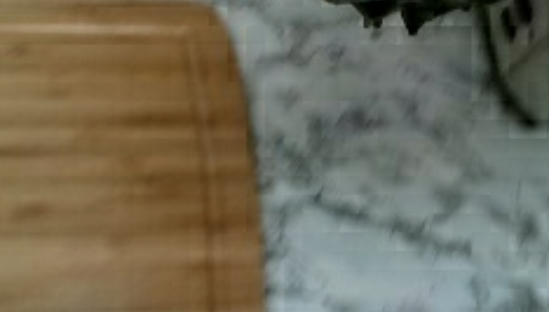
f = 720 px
> distance camera the point at 165,10
Roughly is fine.
38cm.
> How far is the marble counter at 390,228 from where the picture was taken? Roughly is fine.
38cm.
> depth of the point at 186,221
Roughly is fine.
34cm.
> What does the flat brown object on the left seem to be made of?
Wood, possibly bamboo
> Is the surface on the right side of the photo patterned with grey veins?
Yes, it is
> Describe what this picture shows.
A blurry close view of a brown wooden board with a rounded corner on a white and grey marbled surface, with dark jagged shapes at the top edge and part of a pale, dark-edged object at the top right.
> How far off is the point at 435,212 from whoever took this picture? Roughly is fine.
38cm.
